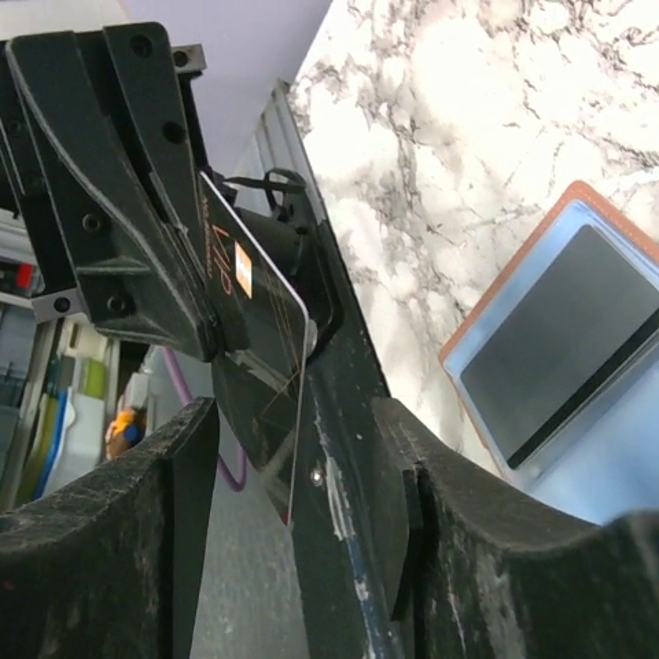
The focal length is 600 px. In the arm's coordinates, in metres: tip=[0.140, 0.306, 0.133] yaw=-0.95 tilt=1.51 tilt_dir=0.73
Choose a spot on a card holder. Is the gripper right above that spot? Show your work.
Card holder: pixel (643, 408)
Spot straight below the gripper: (294, 406)
Offset right in the image ≈ 0.023 m
Offset up in the image ≈ 0.017 m
Image right, in the arm's axes = (cos(yaw), sin(yaw)) = (cos(-0.95), sin(-0.95)) = (0.582, -0.813)
Image up, in the arm's axes = (-sin(yaw), cos(yaw)) = (0.813, 0.582)
Move = offset right × image right + offset up × image up = 0.023 × (0.582, -0.813) + 0.017 × (0.813, 0.582) = (0.027, -0.009) m
Goal = tip + move = (0.140, 0.306) + (0.027, -0.009) = (0.167, 0.297) m
Distance to move = √(0.027² + (-0.009)²) = 0.028 m
Lined up (within 0.02 m)? 0.028 ≥ 0.02, so no
